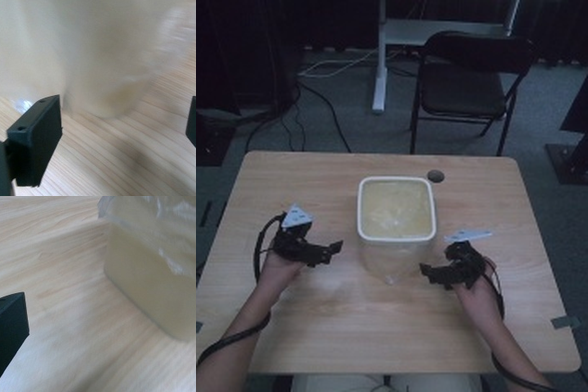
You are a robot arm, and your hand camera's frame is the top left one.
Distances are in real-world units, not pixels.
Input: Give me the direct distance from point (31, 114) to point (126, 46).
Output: I get 5.4 inches.
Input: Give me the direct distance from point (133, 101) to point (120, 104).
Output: I get 0.5 inches.
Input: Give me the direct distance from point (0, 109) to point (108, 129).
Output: I get 4.3 inches.
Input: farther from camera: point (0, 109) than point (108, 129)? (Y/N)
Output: Y
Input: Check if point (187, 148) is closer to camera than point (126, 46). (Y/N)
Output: Y
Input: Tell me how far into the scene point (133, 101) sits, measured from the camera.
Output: Maybe 6.3 inches.
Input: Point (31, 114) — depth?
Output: I'd estimate 3.2 inches.
